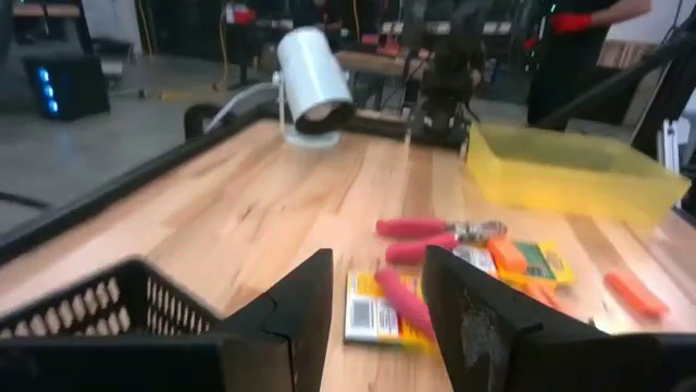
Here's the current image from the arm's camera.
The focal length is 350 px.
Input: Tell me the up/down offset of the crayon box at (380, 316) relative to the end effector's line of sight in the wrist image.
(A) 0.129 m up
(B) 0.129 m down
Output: B
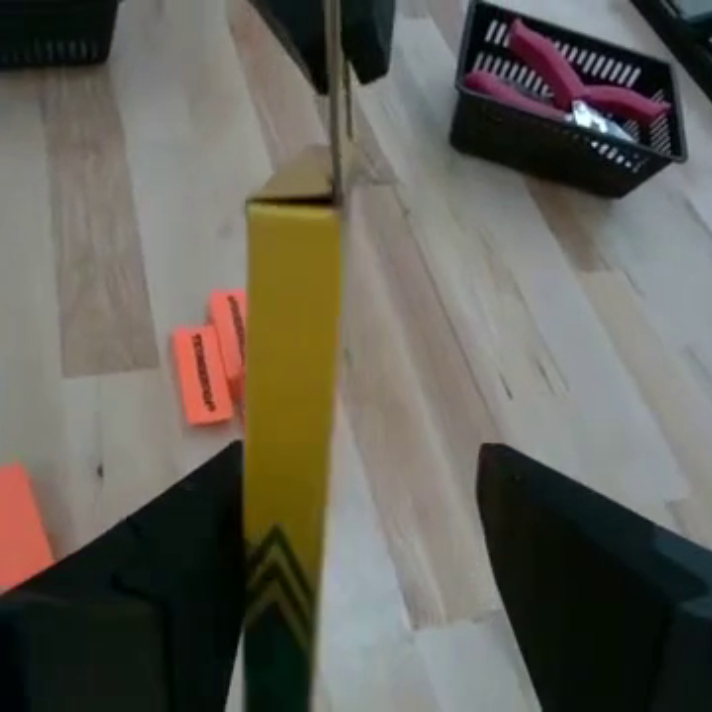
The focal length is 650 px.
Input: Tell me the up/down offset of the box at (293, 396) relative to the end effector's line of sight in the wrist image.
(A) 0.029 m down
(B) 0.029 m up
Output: B
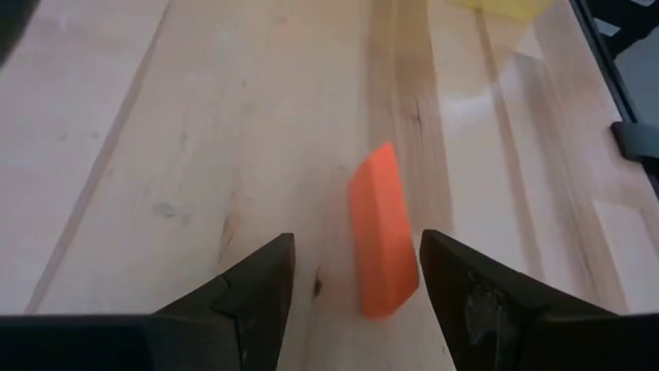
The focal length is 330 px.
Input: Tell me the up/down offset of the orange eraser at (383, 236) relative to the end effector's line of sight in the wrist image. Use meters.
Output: 0.004 m up
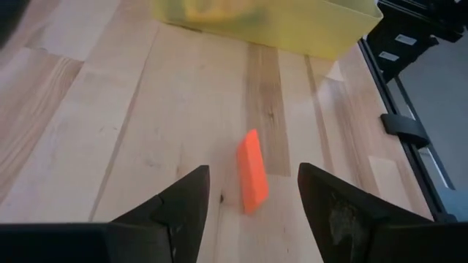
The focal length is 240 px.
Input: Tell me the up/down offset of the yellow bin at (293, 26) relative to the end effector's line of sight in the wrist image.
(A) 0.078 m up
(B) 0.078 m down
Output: A
